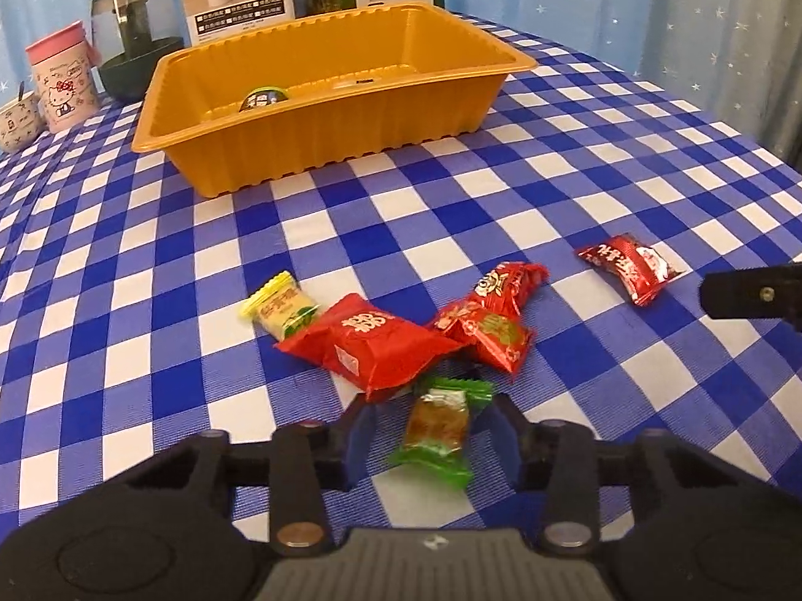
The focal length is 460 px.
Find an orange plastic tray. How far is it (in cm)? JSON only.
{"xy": [401, 63], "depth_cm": 43.2}
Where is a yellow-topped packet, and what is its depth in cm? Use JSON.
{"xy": [278, 304], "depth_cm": 19.9}
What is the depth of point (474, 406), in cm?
15.5
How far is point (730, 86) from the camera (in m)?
0.859
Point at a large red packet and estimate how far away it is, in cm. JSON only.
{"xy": [374, 348], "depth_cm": 15.7}
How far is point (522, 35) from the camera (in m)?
0.546
